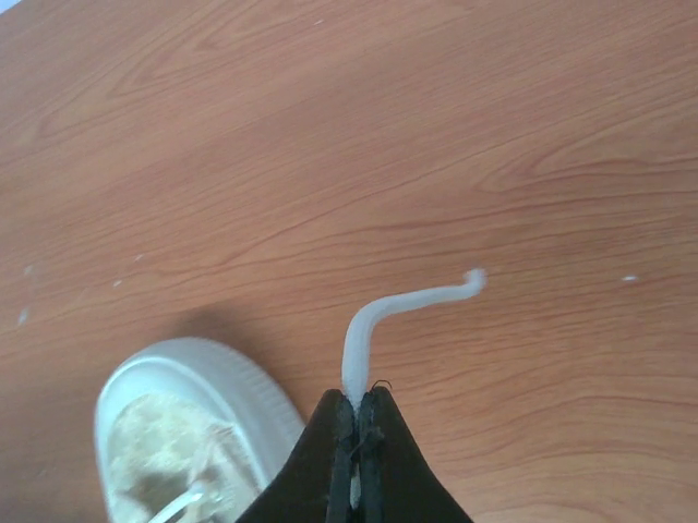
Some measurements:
Q: Depth reading at the spot at pixel column 104, row 413? Report lengths in centimeters. A rough figure will do. Leave out the unit.
A: 22
Q: What distance is the spot at pixel column 613, row 122 from the camera at? Report lengths in centimeters. A rough figure will do. Leave out the unit.
A: 21
Q: Identify whichever of the spot at pixel column 603, row 19 and the spot at pixel column 13, row 258 lies farther from the camera.
A: spot at pixel column 13, row 258
Q: The spot at pixel column 392, row 179 — depth? Report lengths in centimeters. A rough figure will do. Leave out the unit.
A: 25
Q: How far is the spot at pixel column 587, row 97 from the spot at pixel column 603, row 19? Report lengths in centimeters. A rough figure will do. Leave out the unit.
A: 5
Q: camera to the spot at pixel column 354, row 196 distance pls
Report lengths in centimeters. A rough figure will do. Leave out the unit.
A: 25
